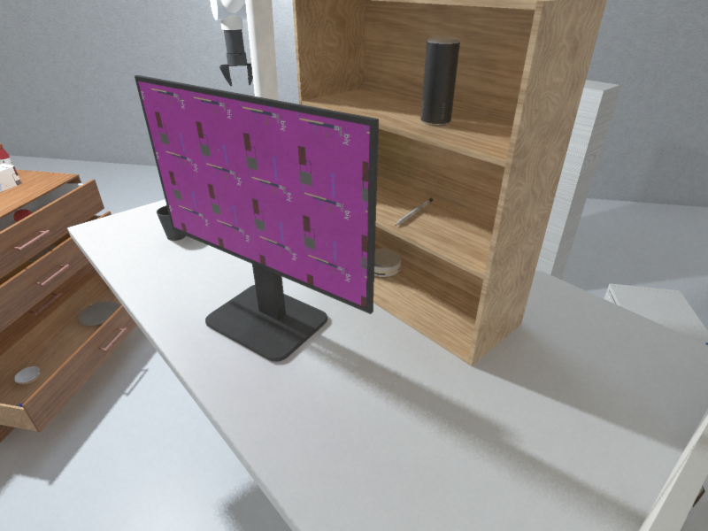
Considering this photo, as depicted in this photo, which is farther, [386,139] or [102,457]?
[102,457]

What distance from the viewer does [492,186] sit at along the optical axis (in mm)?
876

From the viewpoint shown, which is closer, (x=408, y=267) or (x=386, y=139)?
(x=386, y=139)

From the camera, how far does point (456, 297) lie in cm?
101.2

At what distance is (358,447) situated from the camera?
27.75 inches

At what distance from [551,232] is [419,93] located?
1689mm

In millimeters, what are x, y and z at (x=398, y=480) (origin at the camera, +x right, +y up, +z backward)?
(65, -313, -659)

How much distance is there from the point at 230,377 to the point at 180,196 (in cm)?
38.0

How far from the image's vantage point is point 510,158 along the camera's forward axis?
0.63 metres

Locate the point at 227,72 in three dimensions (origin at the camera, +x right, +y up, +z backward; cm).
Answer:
(-42.7, 65.0, -151.9)

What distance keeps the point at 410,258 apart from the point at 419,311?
19.9 cm

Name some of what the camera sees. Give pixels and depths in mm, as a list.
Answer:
- monitor (269, 202): 772 mm
- can (386, 263): 1066 mm

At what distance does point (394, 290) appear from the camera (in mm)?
1034

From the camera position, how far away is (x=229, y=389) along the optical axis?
0.80 metres

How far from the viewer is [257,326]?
93.0 cm

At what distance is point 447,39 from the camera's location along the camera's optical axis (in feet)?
2.33

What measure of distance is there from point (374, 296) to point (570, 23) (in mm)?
623

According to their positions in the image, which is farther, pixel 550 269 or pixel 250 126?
pixel 550 269
